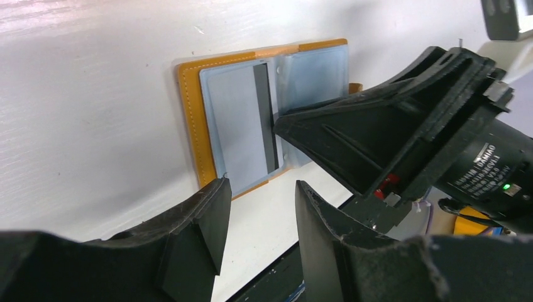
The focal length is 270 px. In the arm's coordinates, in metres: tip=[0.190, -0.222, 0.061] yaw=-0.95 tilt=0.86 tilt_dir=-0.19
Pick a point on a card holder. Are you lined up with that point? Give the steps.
Card holder: at (276, 80)
Going straight down, the gripper lands at: (212, 158)
Gap right in the picture ≈ 0.059 m
Gap up in the picture ≈ 0.050 m
Picture right, in the arm's axes = (cos(yaw), sin(yaw)) = (cos(-0.95), sin(-0.95)) = (0.582, -0.813)
Picture up, in the arm's axes = (-sin(yaw), cos(yaw)) = (0.813, 0.582)
Move = gap right × picture right + gap up × picture up = 0.059 × (0.582, -0.813) + 0.050 × (0.813, 0.582) = (0.075, -0.019) m
New position = tip + move = (0.190, -0.222) + (0.075, -0.019) = (0.265, -0.241) m
Length of the move = √(0.075² + (-0.019)²) = 0.077 m
Lined up (within 0.02 m)? 0.077 ≥ 0.02, so no
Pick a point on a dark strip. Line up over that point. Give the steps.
Dark strip: at (259, 68)
Going straight down, the gripper lands at: (212, 158)
Gap right in the picture ≈ 0.042 m
Gap up in the picture ≈ 0.059 m
Picture right, in the arm's axes = (cos(yaw), sin(yaw)) = (cos(-0.95), sin(-0.95)) = (0.582, -0.813)
Picture up, in the arm's axes = (-sin(yaw), cos(yaw)) = (0.813, 0.582)
Move = gap right × picture right + gap up × picture up = 0.042 × (0.582, -0.813) + 0.059 × (0.813, 0.582) = (0.072, 0.000) m
New position = tip + move = (0.190, -0.222) + (0.072, 0.000) = (0.262, -0.222) m
Length of the move = √(0.072² + 0.000²) = 0.072 m
Lined up before moving (within 0.02 m)? 0.072 ≥ 0.02, so no
